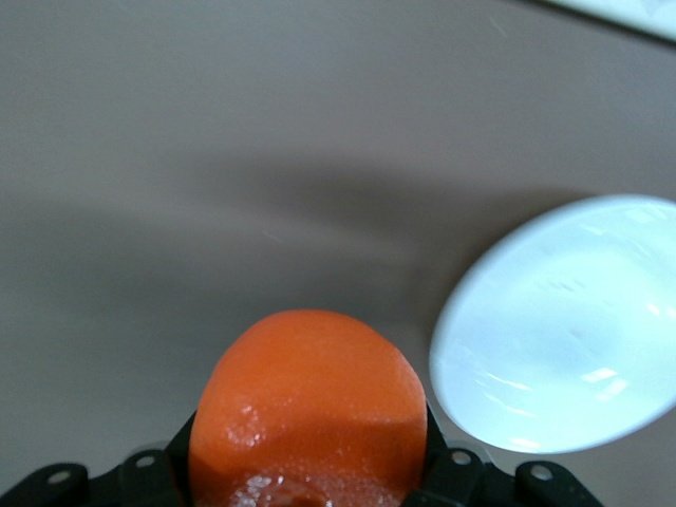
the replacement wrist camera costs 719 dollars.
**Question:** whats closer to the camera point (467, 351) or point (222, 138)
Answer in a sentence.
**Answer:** Between point (467, 351) and point (222, 138), the one closer to the camera is point (222, 138).

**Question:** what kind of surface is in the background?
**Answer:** a plain, smooth grey surface

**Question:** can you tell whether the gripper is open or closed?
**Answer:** no, it isn't clear from this view whether it's open or closed.

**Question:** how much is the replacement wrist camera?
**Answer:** it costs 719 dollars.

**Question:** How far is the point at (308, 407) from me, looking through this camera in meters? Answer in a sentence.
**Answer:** The distance between the lens and the point at (308, 407) is 0.108 m.

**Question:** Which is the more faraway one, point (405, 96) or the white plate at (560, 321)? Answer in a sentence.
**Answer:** Between point (405, 96) and the white plate at (560, 321), the more distant from the lens is the white plate at (560, 321).

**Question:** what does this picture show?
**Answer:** a rounded orange thing between black parts with screws, next to a shiny white oval object on a plain grey surface.

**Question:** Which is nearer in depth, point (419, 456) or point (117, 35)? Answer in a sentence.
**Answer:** Of point (419, 456) and point (117, 35), the camera is closer to point (419, 456).

